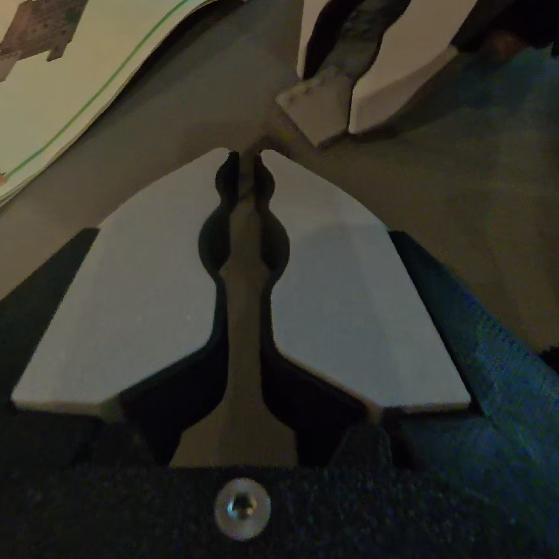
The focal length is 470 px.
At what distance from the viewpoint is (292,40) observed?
22.2 centimetres

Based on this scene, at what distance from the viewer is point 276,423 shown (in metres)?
0.171

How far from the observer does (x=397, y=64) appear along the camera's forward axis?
0.508 feet

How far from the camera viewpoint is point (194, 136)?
0.211m

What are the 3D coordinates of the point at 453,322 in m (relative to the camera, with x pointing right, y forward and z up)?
(0.028, 0.081, -0.005)

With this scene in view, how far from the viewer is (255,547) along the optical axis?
0.053m

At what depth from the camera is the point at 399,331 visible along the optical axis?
3.09 inches

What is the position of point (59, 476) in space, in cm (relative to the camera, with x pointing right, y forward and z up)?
(-2.5, 5.6, -2.1)

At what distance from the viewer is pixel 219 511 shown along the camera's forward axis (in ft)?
0.182

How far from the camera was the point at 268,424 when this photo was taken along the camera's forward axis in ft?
0.560

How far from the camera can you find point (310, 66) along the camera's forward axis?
0.192 metres

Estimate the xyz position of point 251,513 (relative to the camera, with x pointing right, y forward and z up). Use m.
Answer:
(-0.003, 0.058, -0.025)
